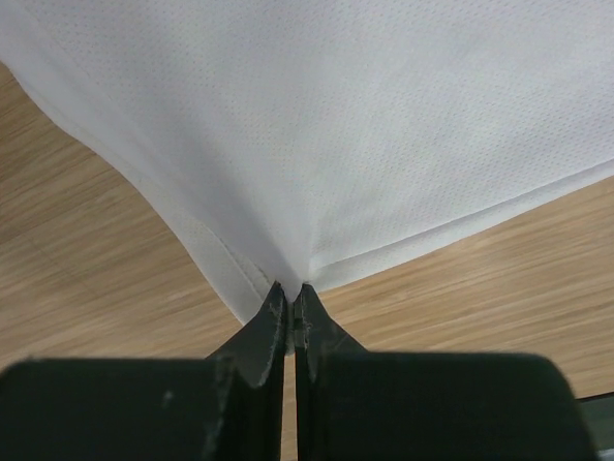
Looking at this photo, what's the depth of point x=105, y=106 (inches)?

Along the camera's viewing axis, point x=105, y=106 is 4.3 in out.

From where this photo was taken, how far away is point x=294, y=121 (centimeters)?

Point x=294, y=121 lies at roughly 11.4 cm from the camera.

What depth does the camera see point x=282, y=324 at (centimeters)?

From where the picture was taken, point x=282, y=324 is about 10.2 cm away.

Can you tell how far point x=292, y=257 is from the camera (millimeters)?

From where the picture was taken, point x=292, y=257 is about 146 mm away.

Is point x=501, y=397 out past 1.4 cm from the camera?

Yes.

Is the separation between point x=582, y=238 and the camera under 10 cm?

No.

